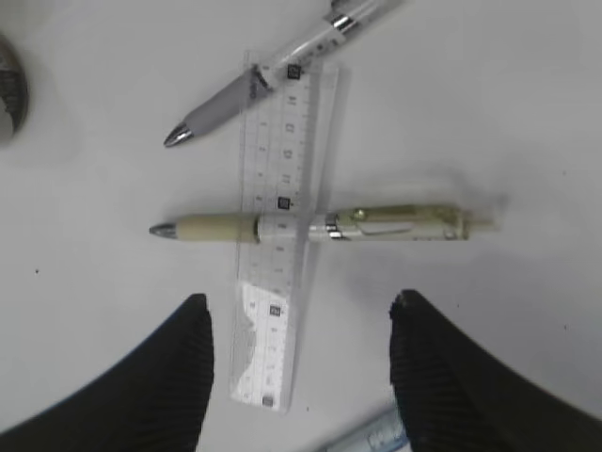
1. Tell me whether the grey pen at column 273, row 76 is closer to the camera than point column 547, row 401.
No.
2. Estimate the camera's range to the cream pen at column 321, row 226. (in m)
It's about 0.196 meters away.
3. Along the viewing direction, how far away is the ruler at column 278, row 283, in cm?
I'd say 20.9 centimeters.
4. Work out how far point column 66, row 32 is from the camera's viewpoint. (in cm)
Estimated at 21.4 centimeters.
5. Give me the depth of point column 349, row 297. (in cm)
Maybe 20.1 centimeters.
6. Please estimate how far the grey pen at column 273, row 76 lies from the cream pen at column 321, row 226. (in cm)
I'd say 6.5 centimeters.
